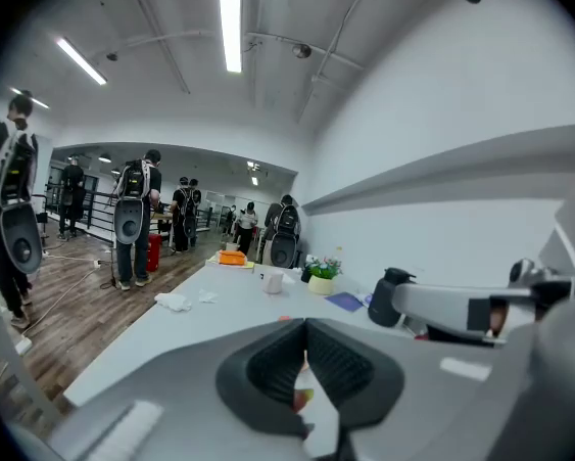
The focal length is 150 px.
Say how far the surface at (253, 183) is from the surface at (398, 142). Use meters. -> Approx. 4.31 metres
is the surface at (307, 159) nearer to camera compared to the surface at (312, 287)
(yes/no) -> No
From this vantage point, how far off is the surface at (211, 166)? Use meters. -> Approx. 4.30 metres
The surface at (360, 266) vs the surface at (398, 142): is the first one nearer the camera? (yes/no) -> No
